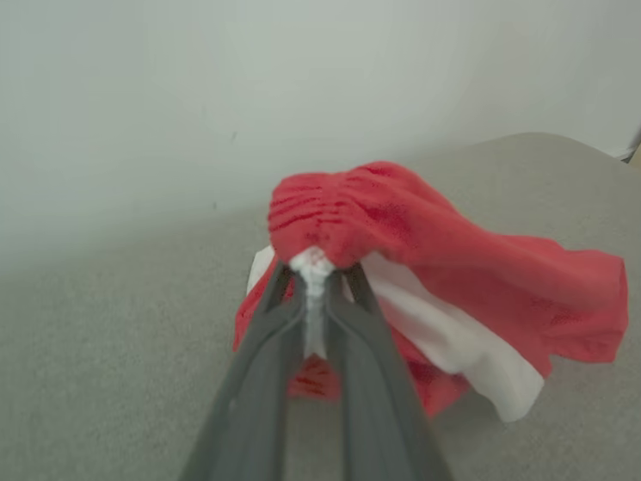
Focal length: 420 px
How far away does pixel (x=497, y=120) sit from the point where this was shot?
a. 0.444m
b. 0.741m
b.
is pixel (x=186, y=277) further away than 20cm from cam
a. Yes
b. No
a.
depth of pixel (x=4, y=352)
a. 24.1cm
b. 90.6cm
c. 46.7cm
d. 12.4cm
a.
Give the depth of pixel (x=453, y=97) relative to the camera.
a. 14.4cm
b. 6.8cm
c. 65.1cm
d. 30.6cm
c.
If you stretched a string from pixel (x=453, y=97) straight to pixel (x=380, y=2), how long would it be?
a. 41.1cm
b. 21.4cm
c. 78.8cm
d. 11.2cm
b.
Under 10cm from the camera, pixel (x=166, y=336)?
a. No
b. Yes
a.
